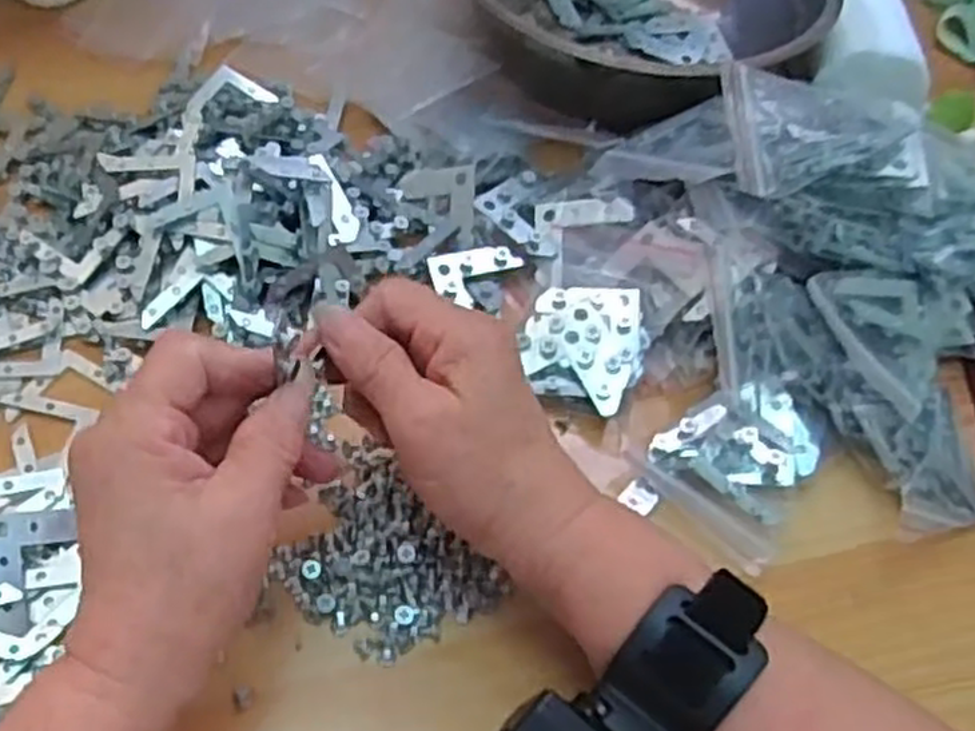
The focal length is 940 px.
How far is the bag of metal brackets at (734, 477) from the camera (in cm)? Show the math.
Opposite edges: (628, 438), (782, 524)
Physical size ≈ 7.3 cm
Size in the image = √((782 − 628)² + (524 − 438)²) = 176 px
Depth = focal length × physical size ÷ size in the image = 940 × 7.3 ÷ 176 = 39.0 cm
